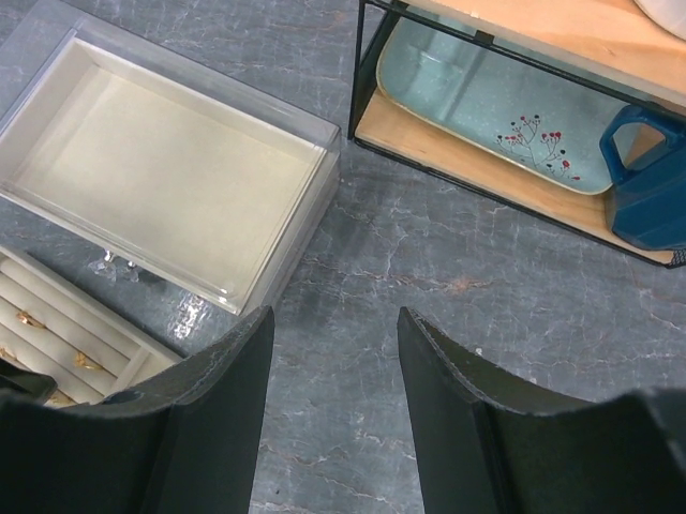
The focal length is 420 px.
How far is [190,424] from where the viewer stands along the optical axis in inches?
2.61

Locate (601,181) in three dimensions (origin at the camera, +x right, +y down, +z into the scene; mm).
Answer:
(208, -61, 331)

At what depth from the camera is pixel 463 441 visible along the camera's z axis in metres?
0.073

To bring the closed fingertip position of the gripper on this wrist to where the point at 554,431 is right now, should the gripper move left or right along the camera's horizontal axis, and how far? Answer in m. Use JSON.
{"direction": "right", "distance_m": 0.025}

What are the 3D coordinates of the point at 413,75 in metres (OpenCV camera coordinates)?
(0.063, -0.160, 0.365)

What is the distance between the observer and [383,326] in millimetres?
343

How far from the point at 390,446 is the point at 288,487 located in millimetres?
84

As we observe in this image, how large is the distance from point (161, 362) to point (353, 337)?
6.01 inches

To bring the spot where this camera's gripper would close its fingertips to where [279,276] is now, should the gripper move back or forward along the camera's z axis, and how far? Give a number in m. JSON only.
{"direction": "forward", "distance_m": 0.147}

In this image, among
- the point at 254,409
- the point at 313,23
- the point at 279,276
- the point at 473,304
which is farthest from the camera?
the point at 313,23

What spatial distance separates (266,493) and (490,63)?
40.1 centimetres

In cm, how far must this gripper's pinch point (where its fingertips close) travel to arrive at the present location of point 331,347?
19.7

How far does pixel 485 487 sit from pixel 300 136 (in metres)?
0.264

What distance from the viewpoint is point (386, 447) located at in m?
0.323

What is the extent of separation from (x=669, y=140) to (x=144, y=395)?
32.3cm

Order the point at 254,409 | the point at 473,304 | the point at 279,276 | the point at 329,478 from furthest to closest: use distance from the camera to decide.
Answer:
1. the point at 473,304
2. the point at 329,478
3. the point at 279,276
4. the point at 254,409

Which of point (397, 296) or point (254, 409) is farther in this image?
point (397, 296)

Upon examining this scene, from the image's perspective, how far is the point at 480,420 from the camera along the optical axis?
2.52 inches

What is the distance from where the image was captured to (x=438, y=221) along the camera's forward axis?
1.192 ft

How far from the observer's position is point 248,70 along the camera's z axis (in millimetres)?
395

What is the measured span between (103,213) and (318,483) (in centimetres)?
26.2

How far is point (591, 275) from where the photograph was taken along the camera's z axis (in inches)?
13.95

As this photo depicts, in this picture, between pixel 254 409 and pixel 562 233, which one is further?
pixel 562 233

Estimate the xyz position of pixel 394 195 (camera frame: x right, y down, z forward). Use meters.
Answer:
(0.047, -0.055, 0.368)

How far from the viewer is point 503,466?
0.058 metres

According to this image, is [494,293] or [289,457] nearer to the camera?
[289,457]

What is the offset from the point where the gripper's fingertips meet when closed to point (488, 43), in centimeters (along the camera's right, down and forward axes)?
(8.0, -13.5, 7.2)
